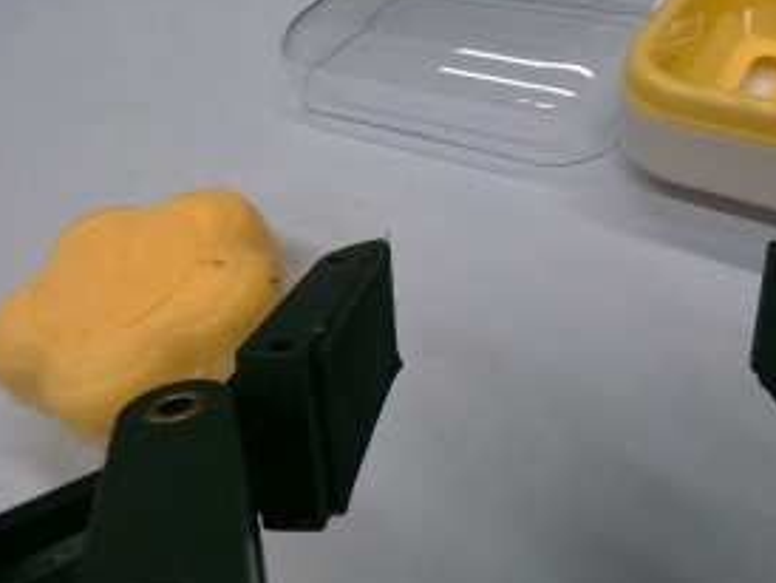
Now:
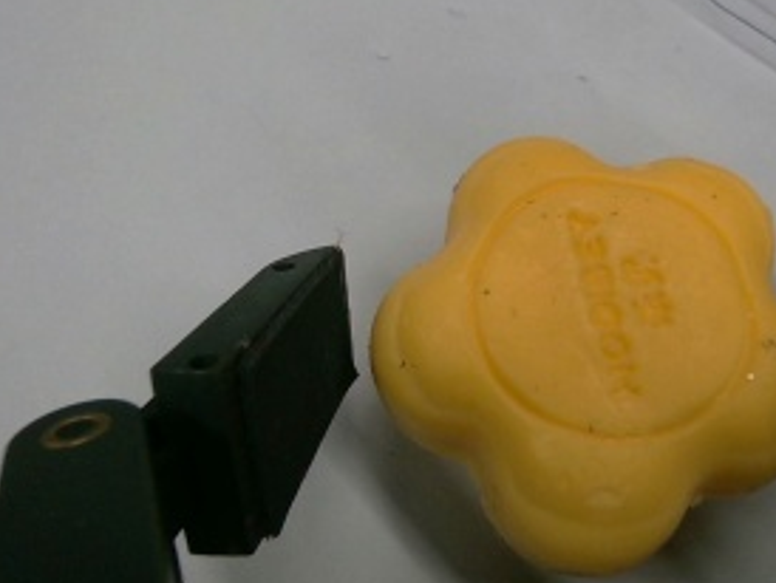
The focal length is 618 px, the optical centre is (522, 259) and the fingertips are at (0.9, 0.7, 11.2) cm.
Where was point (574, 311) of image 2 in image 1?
[92, 282]
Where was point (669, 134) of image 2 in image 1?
[272, 198]
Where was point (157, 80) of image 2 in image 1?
out of view
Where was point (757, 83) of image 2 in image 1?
[337, 149]
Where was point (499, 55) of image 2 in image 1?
[160, 188]
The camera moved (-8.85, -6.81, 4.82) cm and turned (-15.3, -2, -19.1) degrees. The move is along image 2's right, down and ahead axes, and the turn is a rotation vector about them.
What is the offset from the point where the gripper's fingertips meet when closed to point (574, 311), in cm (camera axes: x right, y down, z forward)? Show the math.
Match in image 1: (92, 282)
Lens distortion: small
Corrected for the turn = (92, 282) rotated by (15.3, 2, 19.1) degrees = (144, -27)
Disparity in x = 144 - 574 = -430 px
Pixels from centre = 144 - 522 = -378 px
Depth = (focal length × move right - pixels from centre × move ahead) / disparity = (618 × (-8.85) - (-378) × 4.82) / (-430) = (-5469.3 - (-1821.96)) / (-430) = -3647.34 / (-430) = 8.5 cm
Right of the camera = (x - centre x) × depth / focal length = (574 - 522) × 8.5 / 618 = 0.7 cm
Down from the camera = (y - centre y) × depth / focal length = (311 - 259) × 8.5 / 618 = 0.7 cm
Offset = (right, down, depth) - fingertips = (0.7, 0.7, 8.5) - (0.9, 0.7, 11.2) = (-0.2, 0.0, -2.7) cm
Would closing now pinch that exact spot? maybe
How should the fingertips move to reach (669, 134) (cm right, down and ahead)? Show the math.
Match in image 1: (272, 198)
Lens distortion: small
Corrected for the turn = (272, 198) rotated by (15.3, 2, 19.1) degrees = (341, -56)
Disparity in x = 341 - 669 = -328 px
Pixels from centre = 341 - 522 = -181 px
Depth = (focal length × move right - pixels from centre × move ahead) / disparity = (618 × (-8.85) - (-181) × 4.82) / (-328) = (-5469.3 - (-872.42)) / (-328) = -4596.88 / (-328) = 14.0 cm
Right of the camera = (x - centre x) × depth / focal length = (669 - 522) × 14.0 / 618 = 3.3 cm
Down from the camera = (y - centre y) × depth / focal length = (134 - 259) × 14.0 / 618 = -2.8 cm
Offset = (right, down, depth) - fingertips = (3.3, -2.8, 14.0) - (0.9, 0.7, 11.2) = (2.4, -3.5, 2.8) cm
Would closing now pinch that exact spot? no
